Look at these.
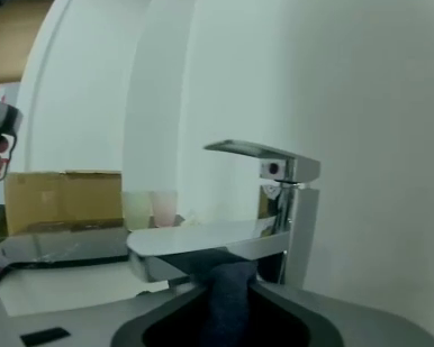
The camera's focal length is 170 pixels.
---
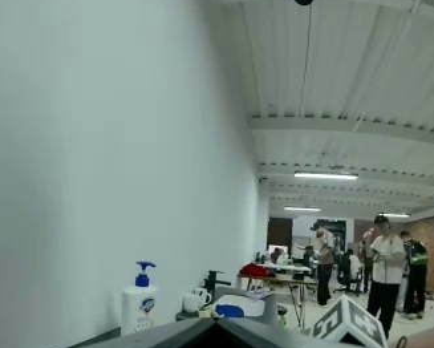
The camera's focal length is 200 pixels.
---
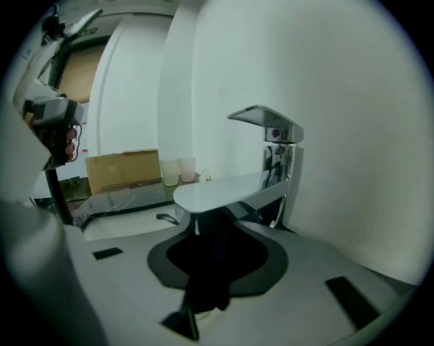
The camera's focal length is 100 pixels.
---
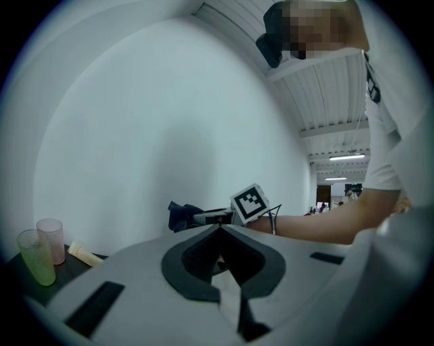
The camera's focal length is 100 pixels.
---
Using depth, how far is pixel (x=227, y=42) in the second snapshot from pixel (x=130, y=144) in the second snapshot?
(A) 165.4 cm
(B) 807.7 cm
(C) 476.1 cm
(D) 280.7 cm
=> (A) 165.4 cm
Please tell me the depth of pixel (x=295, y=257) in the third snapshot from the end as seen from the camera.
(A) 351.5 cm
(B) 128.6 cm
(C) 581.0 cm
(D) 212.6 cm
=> (A) 351.5 cm
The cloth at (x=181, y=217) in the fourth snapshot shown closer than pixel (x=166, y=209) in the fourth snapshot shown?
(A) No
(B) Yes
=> (B) Yes
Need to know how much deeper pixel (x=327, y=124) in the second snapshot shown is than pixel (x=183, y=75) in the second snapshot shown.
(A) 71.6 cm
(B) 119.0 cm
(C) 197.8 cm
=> (C) 197.8 cm
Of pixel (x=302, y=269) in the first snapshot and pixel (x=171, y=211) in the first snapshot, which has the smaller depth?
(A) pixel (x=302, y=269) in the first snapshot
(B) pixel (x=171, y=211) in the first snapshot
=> (A) pixel (x=302, y=269) in the first snapshot
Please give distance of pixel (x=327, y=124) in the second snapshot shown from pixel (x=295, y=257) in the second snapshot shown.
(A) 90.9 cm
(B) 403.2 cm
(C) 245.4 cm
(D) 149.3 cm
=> (C) 245.4 cm
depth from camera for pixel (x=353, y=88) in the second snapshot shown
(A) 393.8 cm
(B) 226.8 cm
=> (B) 226.8 cm
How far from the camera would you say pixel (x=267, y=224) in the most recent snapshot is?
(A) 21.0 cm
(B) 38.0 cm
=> (A) 21.0 cm
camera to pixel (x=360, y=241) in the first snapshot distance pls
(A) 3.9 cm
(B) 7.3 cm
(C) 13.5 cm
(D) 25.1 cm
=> (C) 13.5 cm
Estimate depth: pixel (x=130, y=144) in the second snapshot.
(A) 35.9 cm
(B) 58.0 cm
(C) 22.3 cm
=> (B) 58.0 cm
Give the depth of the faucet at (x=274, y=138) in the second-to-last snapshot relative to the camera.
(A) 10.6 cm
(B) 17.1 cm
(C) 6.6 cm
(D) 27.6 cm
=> (A) 10.6 cm
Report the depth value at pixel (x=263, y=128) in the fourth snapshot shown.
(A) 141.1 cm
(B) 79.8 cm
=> (B) 79.8 cm
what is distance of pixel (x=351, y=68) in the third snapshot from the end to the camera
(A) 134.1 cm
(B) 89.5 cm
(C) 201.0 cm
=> (C) 201.0 cm
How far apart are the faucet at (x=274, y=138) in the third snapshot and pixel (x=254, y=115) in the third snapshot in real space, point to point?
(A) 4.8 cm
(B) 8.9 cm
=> (A) 4.8 cm
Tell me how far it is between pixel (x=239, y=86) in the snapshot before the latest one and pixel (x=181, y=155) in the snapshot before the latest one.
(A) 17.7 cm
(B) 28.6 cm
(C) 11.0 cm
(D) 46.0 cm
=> (D) 46.0 cm
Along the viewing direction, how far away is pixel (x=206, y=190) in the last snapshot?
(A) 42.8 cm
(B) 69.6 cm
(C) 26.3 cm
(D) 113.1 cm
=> (A) 42.8 cm
